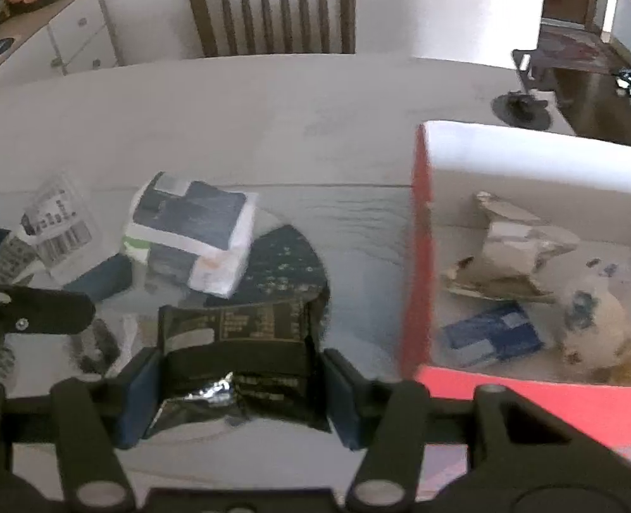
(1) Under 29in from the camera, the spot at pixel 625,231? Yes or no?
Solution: Yes.
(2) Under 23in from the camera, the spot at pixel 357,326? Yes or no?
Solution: Yes.
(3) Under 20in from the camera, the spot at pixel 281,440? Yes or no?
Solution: Yes.
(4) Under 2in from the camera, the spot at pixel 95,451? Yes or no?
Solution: No.
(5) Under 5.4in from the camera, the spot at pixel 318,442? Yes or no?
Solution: No.
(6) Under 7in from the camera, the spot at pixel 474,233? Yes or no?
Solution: No.
